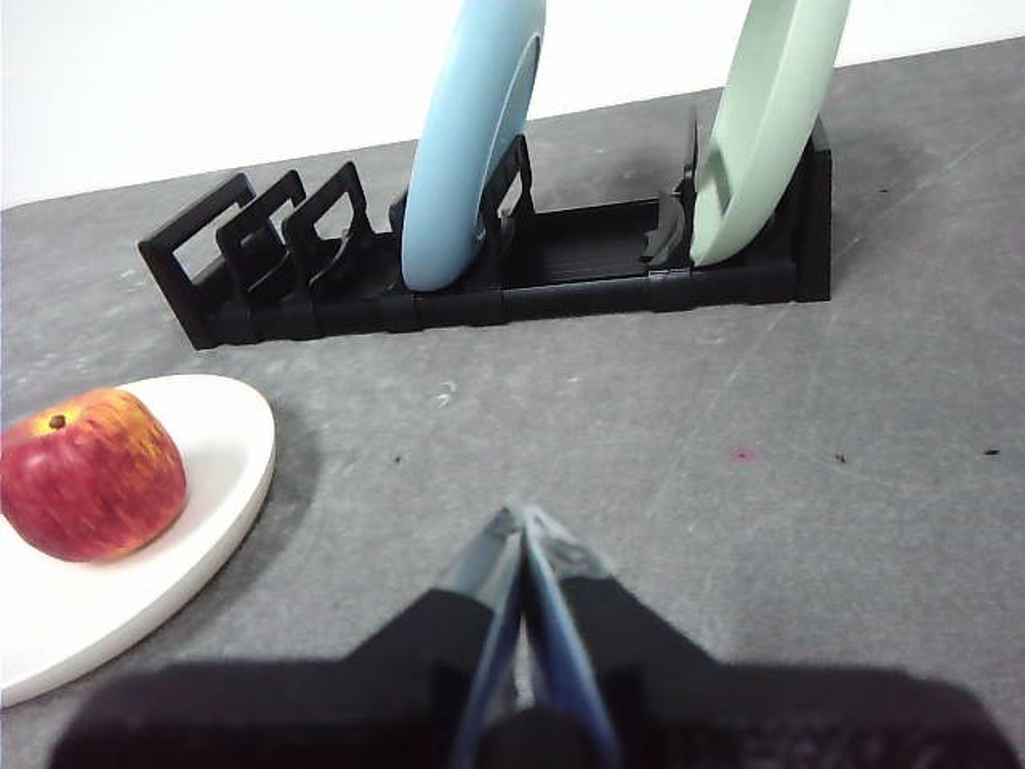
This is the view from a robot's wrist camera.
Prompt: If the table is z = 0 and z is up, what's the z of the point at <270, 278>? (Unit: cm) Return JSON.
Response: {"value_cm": 3.1}

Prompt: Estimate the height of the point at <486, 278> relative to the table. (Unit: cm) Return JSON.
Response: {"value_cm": 2.6}

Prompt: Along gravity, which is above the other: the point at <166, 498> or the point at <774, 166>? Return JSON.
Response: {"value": "point at <774, 166>"}

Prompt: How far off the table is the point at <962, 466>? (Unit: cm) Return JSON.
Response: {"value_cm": 0.0}

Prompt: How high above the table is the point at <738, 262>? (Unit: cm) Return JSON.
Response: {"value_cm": 2.1}

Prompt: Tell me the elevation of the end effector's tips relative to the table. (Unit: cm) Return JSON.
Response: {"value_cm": 11.8}

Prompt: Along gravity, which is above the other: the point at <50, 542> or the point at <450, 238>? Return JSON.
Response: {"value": "point at <450, 238>"}

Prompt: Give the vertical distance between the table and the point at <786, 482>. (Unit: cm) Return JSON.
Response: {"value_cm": 0.0}

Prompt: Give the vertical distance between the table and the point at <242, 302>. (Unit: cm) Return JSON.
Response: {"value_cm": 2.6}

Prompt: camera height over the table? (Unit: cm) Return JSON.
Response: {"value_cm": 21.5}

